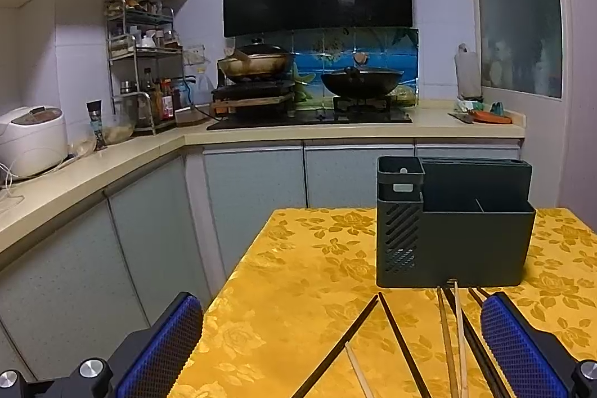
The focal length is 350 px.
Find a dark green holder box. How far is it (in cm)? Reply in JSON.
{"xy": [450, 219], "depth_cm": 40.8}
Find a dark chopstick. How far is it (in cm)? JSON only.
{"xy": [407, 354], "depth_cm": 33.7}
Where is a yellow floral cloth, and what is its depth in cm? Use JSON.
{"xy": [304, 280], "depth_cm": 48.2}
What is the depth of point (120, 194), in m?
0.792
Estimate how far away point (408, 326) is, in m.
0.382
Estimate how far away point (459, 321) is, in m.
0.367
